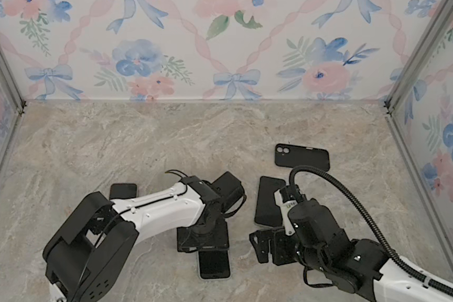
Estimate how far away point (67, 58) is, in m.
1.15
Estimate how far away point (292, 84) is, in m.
1.23
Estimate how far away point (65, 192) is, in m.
1.03
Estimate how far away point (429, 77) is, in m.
1.11
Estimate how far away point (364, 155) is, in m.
1.11
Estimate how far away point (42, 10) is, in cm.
102.1
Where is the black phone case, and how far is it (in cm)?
(317, 159), 110.3 cm
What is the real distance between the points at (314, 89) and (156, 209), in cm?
84.4
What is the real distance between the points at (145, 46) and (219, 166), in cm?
39.9
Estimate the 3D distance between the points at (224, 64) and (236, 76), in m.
0.06
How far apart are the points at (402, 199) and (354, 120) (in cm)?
28.3
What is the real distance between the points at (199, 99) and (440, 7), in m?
0.69
